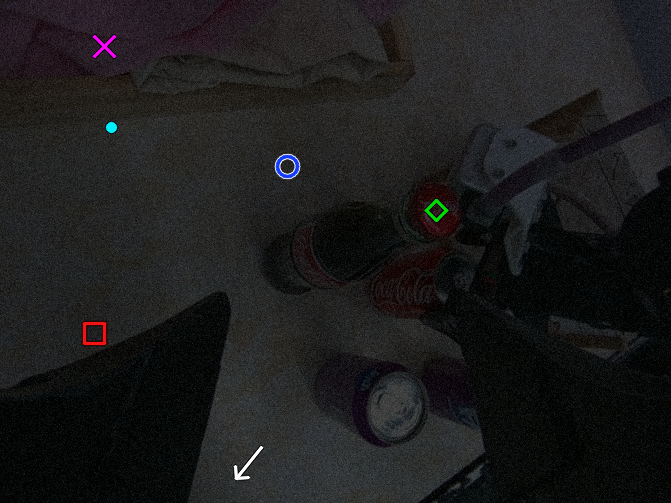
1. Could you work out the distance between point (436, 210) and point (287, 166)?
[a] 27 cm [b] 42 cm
a
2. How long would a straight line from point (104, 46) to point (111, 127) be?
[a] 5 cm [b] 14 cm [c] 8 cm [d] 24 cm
c
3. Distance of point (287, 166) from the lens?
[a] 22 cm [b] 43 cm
b
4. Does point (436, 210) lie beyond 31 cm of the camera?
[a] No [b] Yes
a
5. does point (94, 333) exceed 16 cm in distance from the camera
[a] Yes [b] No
a
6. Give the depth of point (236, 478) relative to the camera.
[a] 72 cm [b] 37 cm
b
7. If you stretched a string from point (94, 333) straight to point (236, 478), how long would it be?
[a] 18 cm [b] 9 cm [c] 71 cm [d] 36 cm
a
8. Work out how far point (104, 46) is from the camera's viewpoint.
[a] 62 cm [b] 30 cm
b
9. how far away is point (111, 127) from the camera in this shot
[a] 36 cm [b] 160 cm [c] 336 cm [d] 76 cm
a
